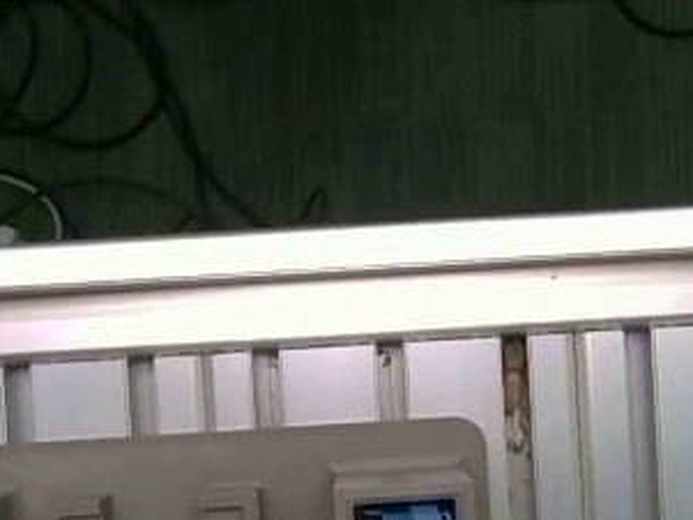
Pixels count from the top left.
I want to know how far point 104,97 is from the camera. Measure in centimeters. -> 117.8
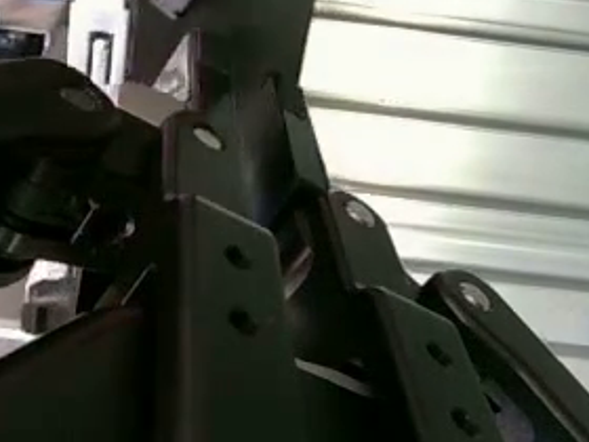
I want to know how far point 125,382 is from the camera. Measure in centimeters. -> 8.0
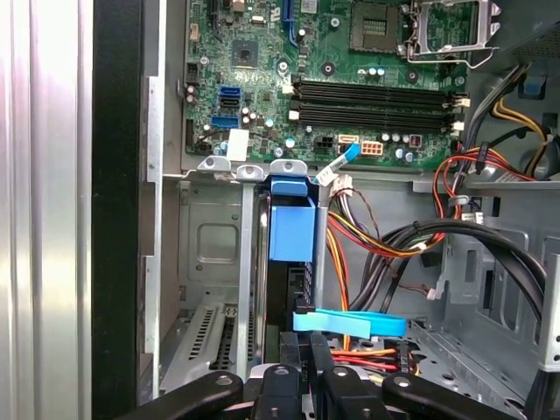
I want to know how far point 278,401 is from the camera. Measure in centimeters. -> 9.2
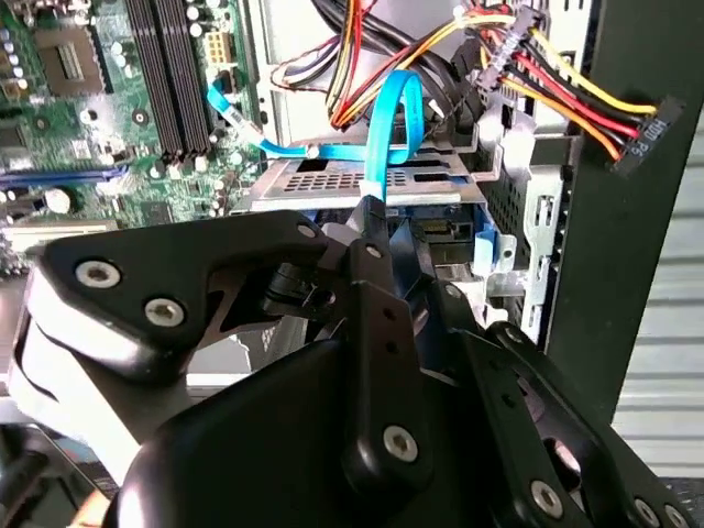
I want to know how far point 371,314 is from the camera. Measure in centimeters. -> 9.1
